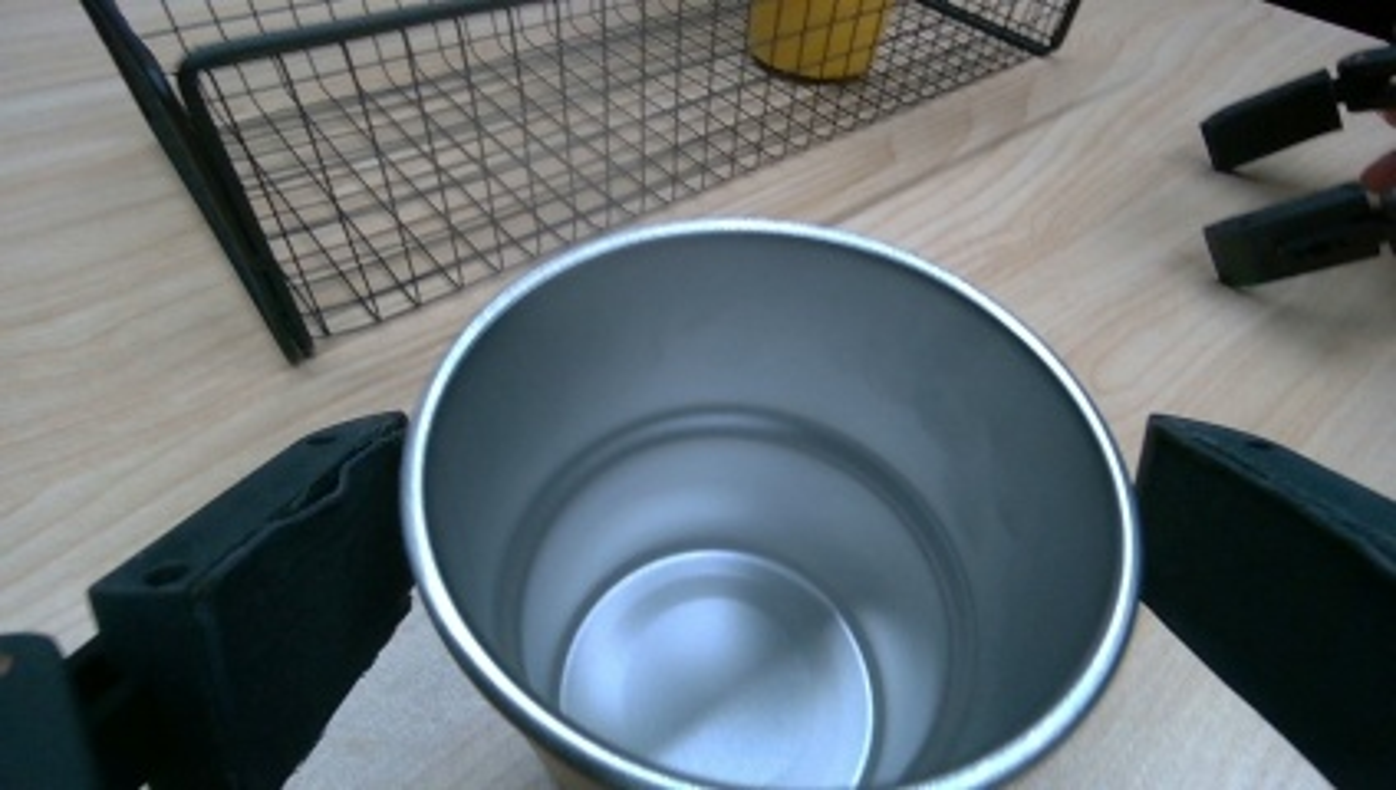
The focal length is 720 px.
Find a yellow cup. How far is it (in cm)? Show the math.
Location: (841, 31)
Edges: (749, 39), (877, 39)
Apparent span = 877 - 749 = 128 px
True span ~ 5.5 cm
Distance = focal length * true span / apparent span = 720 * 5.5 / 128 = 30.9 cm
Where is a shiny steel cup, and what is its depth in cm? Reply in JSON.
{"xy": [768, 501], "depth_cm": 13.8}
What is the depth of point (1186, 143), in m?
0.303
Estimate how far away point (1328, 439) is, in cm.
19.3
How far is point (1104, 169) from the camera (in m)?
0.283
